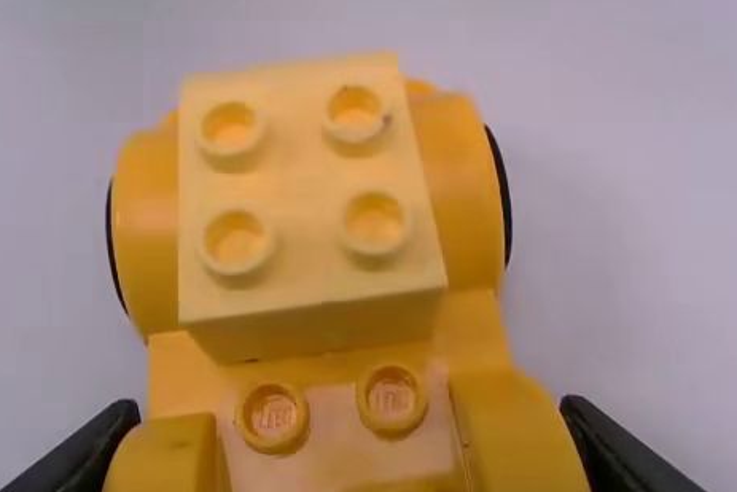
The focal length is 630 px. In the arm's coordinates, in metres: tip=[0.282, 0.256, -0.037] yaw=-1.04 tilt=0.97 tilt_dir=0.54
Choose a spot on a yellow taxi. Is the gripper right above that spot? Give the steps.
Yellow taxi: pixel (314, 191)
Where the gripper would land: (353, 435)
Offset right in the picture ≈ -0.004 m
Offset up in the picture ≈ 0.024 m
Picture right, in the arm's axes = (cos(yaw), sin(yaw)) = (cos(-1.04), sin(-1.04)) = (0.506, -0.862)
Picture up, in the arm's axes = (-sin(yaw), cos(yaw)) = (0.862, 0.506)
Move = offset right · picture right + offset up · picture up = -0.004 · (0.506, -0.862) + 0.024 · (0.862, 0.506) = (0.019, 0.016) m
New position = tip + move = (0.282, 0.256) + (0.019, 0.016) = (0.301, 0.272) m
Distance to move = √(0.019² + 0.016²) = 0.025 m
Lined up (within 0.02 m)? 0.025 ≥ 0.02, so no
